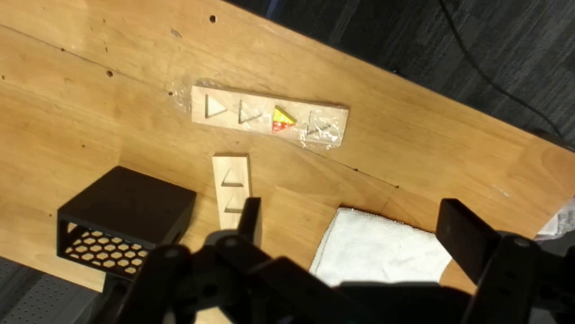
Prompt: What's the distance from my viewpoint to the red-and-yellow triangle near [283, 120]?
Response: 0.441 m

Prompt: How far is the point at [130, 251] from where the picture was taken?
Response: 0.487 m

Prompt: The point at [61, 155]: how much farther than the point at [112, 214]?
Response: 0.098 m

Prompt: Please tell me the depth of the point at [95, 299] as seen from the camera.
Response: 1.254 m

Prompt: Which sits in front relative to the camera, the point at [49, 50] or the point at [524, 262]?
Response: the point at [524, 262]

Prompt: How much is the distance from the point at [130, 251] to the red-and-yellow triangle near [283, 120]?
Response: 0.297 m

Prompt: What's the z-distance of the point at [255, 75] from the camera?
Response: 0.447 m

